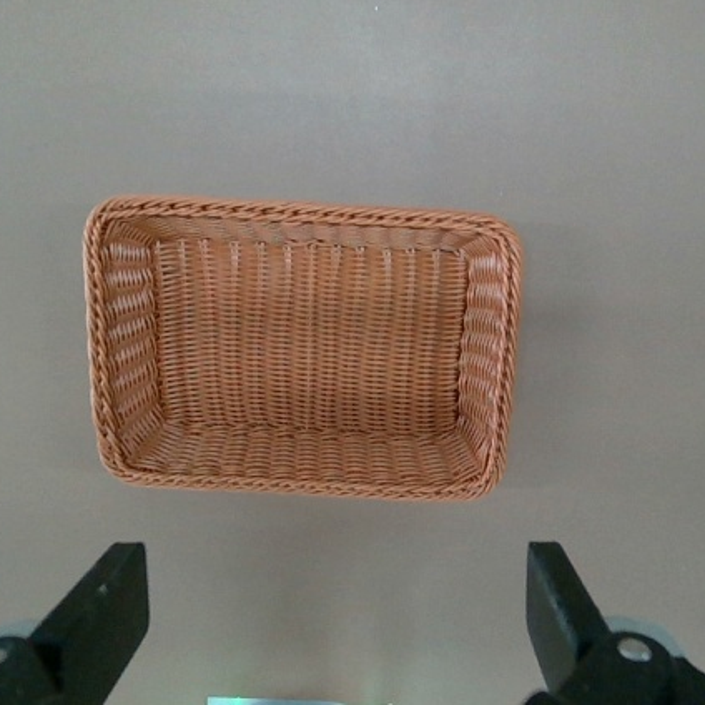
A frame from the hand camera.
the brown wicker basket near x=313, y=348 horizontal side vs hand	left
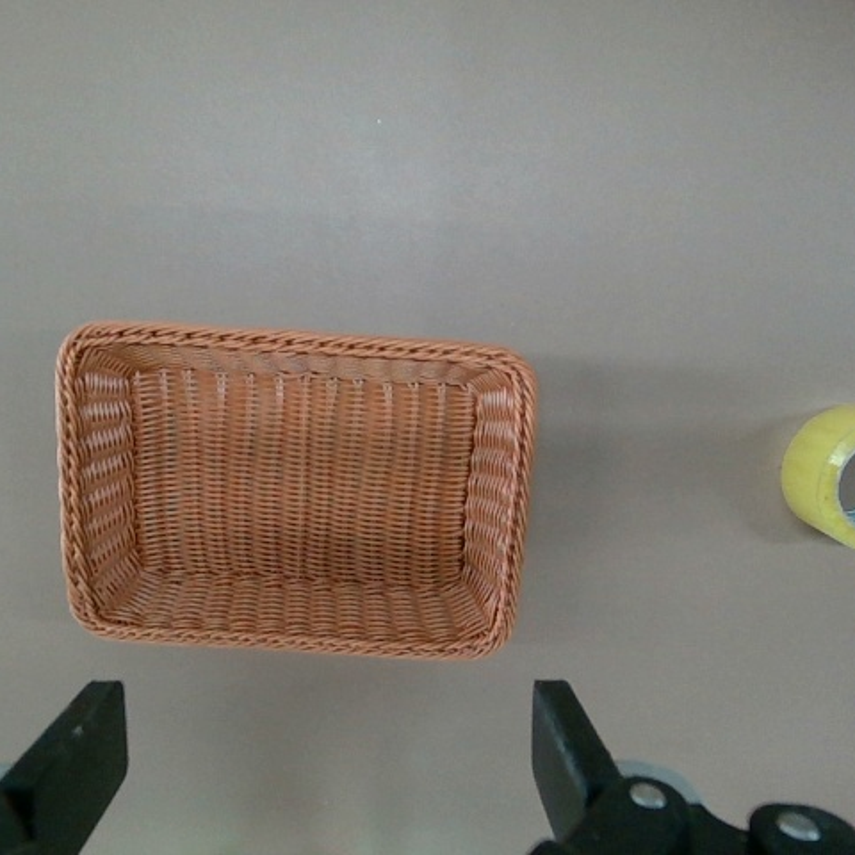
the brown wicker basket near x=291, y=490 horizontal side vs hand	left
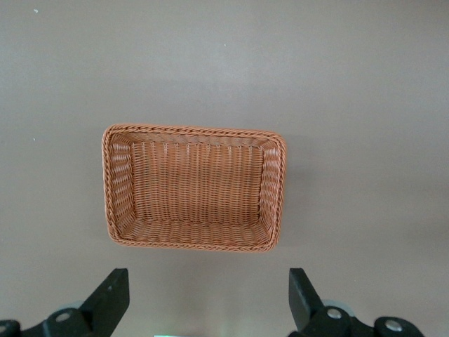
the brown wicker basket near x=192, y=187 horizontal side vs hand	left
